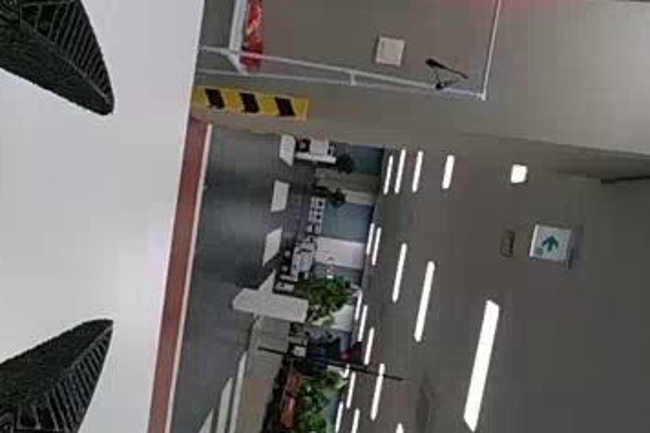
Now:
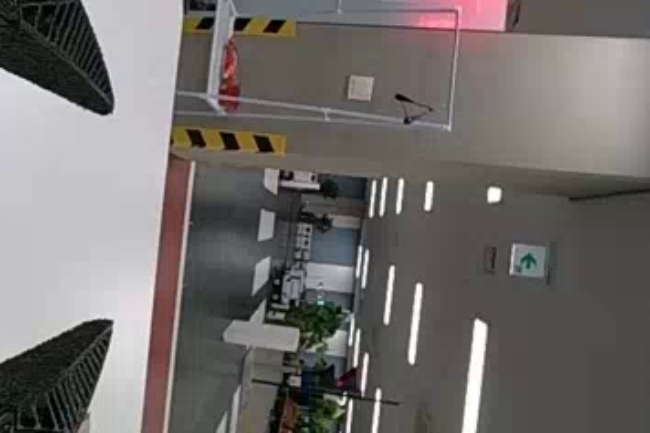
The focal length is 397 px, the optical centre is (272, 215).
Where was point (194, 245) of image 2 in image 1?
[207, 211]
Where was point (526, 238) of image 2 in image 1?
[550, 220]
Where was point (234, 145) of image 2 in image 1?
[254, 107]
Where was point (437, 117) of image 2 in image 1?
[470, 85]
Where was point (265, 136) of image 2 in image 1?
[287, 98]
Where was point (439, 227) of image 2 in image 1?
[456, 207]
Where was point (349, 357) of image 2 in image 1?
[355, 331]
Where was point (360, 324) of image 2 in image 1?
[368, 300]
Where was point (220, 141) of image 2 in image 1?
[239, 102]
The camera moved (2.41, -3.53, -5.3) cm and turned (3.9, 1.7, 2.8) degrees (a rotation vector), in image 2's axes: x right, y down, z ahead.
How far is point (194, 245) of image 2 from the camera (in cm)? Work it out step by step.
Same point in image 1: (207, 211)
Lens distortion: small
Without the rotation = (207, 211) rotated by (-3.9, -1.7, -2.8) degrees = (195, 242)
Disparity in y = 242 - 245 = -3 px, too small to triangulate
Depth by eye ≈ 349.7 cm
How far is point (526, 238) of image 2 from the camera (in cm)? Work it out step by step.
Same point in image 1: (550, 220)
Lens distortion: small
Without the rotation = (550, 220) rotated by (-3.9, -1.7, -2.8) degrees = (534, 234)
Disparity in x = 534 - 526 = 8 px, too small to triangulate
Depth by eye ≈ 315.2 cm
